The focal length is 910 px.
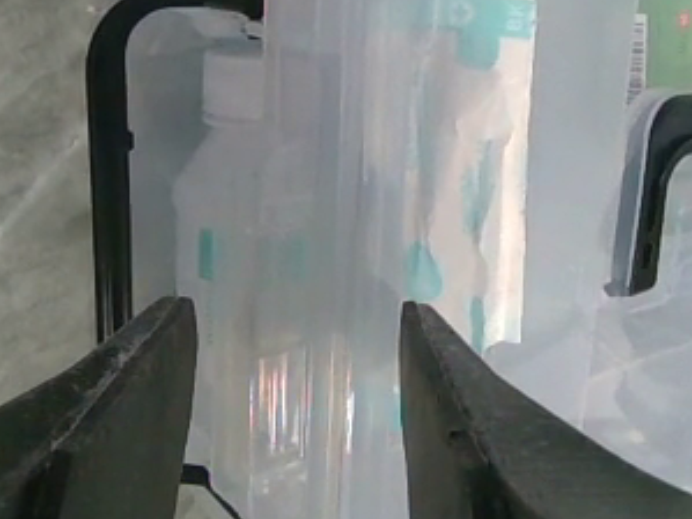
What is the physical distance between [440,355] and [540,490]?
3.9cm

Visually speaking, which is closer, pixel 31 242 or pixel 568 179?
pixel 568 179

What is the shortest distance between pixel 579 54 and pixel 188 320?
8.3cm

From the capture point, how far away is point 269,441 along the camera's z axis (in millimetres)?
157

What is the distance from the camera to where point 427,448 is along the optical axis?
0.104m

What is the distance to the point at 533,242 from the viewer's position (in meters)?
0.169

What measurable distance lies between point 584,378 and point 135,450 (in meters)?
0.113

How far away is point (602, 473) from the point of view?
80 millimetres

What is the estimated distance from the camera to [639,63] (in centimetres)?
17.2

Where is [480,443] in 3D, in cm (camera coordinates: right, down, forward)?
(1.3, 1.7, 8.7)

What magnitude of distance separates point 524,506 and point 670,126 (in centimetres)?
12.7

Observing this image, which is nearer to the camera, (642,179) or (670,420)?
(642,179)

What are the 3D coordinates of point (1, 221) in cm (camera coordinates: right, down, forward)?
(-9.3, -1.0, 24.1)

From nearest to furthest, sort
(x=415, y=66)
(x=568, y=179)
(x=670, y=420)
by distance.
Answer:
1. (x=415, y=66)
2. (x=568, y=179)
3. (x=670, y=420)

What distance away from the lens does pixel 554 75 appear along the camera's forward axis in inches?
6.26

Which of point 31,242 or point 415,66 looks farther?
point 31,242

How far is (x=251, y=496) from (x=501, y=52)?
89 mm

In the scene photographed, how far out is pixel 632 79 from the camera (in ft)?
0.562

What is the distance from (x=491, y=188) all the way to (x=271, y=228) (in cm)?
4.0

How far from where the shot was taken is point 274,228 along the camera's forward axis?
0.145 metres

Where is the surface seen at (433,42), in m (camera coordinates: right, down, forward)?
(0.014, -0.034, 0.140)

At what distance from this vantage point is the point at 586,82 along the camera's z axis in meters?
0.164

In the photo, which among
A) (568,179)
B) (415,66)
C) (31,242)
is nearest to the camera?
(415,66)
